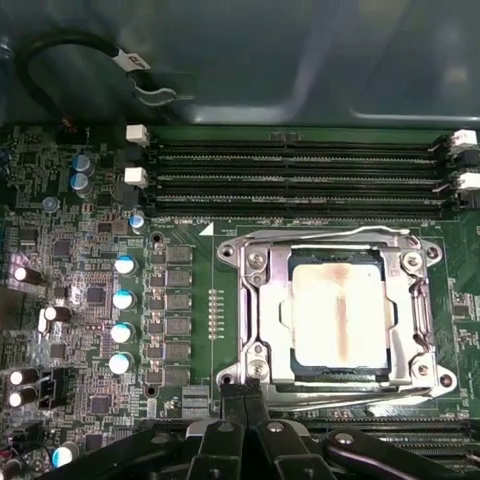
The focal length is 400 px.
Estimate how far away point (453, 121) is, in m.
0.190
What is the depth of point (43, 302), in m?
0.173
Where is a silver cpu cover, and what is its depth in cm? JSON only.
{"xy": [334, 310], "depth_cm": 16.7}
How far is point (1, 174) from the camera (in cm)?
18.2
